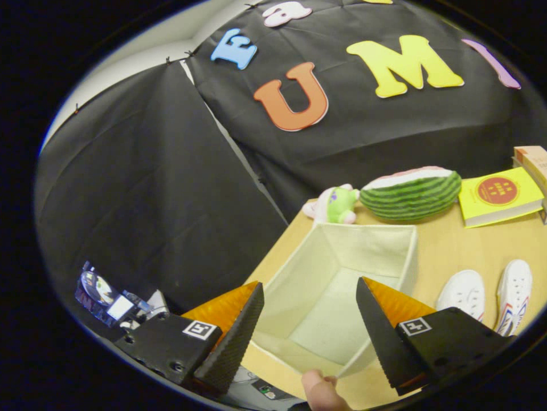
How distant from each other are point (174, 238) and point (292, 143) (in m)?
0.706

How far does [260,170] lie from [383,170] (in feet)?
1.985

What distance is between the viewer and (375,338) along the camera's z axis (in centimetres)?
6.9

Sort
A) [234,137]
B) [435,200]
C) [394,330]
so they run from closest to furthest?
1. [394,330]
2. [435,200]
3. [234,137]

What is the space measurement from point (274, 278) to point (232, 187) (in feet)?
2.277

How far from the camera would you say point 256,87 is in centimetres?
64.5

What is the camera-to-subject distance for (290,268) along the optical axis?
1.018ft

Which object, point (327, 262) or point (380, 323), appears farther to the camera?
point (327, 262)

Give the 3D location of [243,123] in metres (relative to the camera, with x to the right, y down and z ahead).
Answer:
(-0.162, -0.445, 0.787)

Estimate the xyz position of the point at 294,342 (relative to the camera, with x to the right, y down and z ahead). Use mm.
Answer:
(25, 325, 275)

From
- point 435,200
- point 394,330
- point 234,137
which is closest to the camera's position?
point 394,330

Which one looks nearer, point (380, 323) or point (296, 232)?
point (380, 323)

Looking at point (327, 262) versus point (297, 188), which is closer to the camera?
point (327, 262)

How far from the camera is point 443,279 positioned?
8.20 inches

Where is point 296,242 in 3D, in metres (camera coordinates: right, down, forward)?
(0.079, 0.149, 0.636)

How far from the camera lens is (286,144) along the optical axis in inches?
29.95

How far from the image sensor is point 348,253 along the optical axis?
0.349 m

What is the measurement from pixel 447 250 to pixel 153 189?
1.030m

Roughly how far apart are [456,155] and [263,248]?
105.7 centimetres

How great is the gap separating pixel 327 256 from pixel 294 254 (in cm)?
9.4

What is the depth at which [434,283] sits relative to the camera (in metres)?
0.219

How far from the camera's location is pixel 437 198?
1.015ft

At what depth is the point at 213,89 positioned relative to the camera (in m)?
0.748
